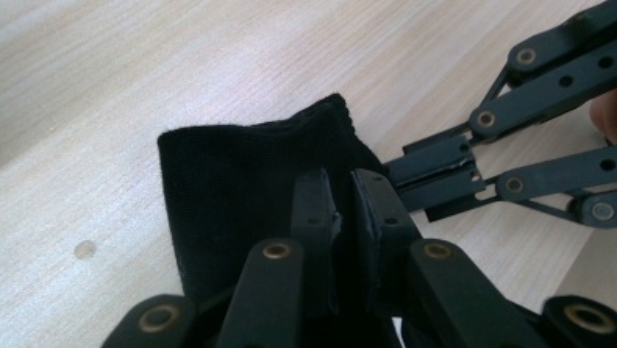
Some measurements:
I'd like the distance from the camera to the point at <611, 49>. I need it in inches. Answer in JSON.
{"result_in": 4.0}
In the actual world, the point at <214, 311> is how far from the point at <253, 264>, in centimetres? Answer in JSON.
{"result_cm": 1.2}
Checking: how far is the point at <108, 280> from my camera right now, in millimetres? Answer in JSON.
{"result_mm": 113}
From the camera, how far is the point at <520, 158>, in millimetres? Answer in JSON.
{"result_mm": 170}
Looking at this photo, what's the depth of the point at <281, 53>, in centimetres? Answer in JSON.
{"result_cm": 14.6}
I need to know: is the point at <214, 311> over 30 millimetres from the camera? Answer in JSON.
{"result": true}
